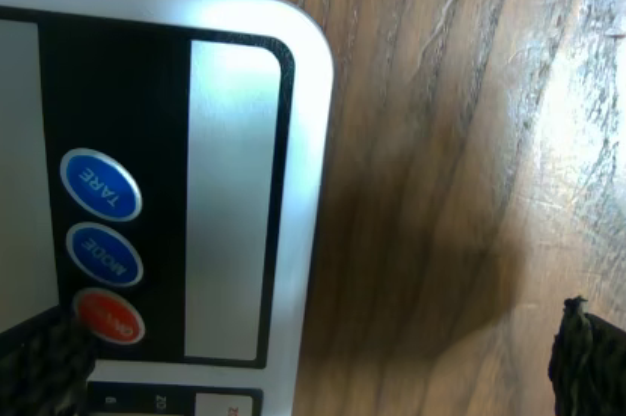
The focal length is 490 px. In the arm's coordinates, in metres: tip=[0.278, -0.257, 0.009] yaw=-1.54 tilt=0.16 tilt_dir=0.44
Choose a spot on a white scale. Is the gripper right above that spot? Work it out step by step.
White scale: pixel (86, 112)
Going straight down, the gripper lands at: (327, 287)
Gap right in the picture ≈ -0.039 m
Gap up in the picture ≈ 0.044 m
Picture right, in the arm's axes = (cos(yaw), sin(yaw)) = (cos(-1.54), sin(-1.54)) = (0.031, -1.000)
Picture up, in the arm's axes = (-sin(yaw), cos(yaw)) = (1.000, 0.031)
Move = gap right × picture right + gap up × picture up = -0.039 × (0.031, -1.000) + 0.044 × (1.000, 0.031) = (0.043, 0.040) m
New position = tip + move = (0.278, -0.257) + (0.043, 0.040) = (0.321, -0.217) m
Length of the move = √(0.043² + 0.040²) = 0.059 m
Lined up (within 0.02 m)? 0.059 ≥ 0.02, so no
